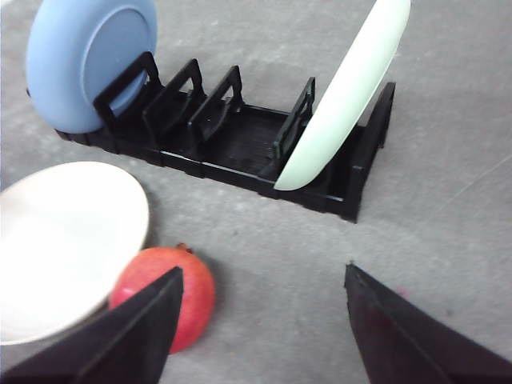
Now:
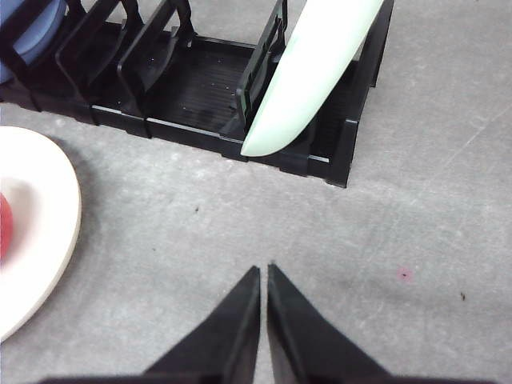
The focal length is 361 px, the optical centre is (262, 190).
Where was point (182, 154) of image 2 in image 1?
[226, 190]
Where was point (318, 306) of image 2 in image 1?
[329, 313]
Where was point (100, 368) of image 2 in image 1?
hidden
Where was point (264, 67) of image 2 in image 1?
[295, 129]
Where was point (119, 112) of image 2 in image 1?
[182, 157]
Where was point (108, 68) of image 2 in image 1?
[175, 124]
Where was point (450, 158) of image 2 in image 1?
[442, 205]
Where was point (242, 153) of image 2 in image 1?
[274, 188]
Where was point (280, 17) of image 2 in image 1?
[309, 93]
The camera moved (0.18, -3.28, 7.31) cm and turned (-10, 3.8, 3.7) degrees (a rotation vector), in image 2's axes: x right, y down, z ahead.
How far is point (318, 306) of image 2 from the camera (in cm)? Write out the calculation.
Same point in image 1: (329, 313)
Lens distortion: small
Corrected for the turn = (329, 313) rotated by (10, -3.8, -3.7) degrees = (308, 242)
Disparity in y = 242 − 306 = -64 px
Pixels from centre = 242 − 190 = 52 px
Depth = (focal length × move down − pixels from centre × move ahead) / disparity = (361 × (-3.28) − 52 × 7.31) / (-64) = (-1184.08 − 380.12) / (-64) = -1564.2 / (-64) = 24.4 cm
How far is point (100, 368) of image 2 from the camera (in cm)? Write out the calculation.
Same point in image 1: hidden, so can't triangulate
Depth ≈ 23.8 cm
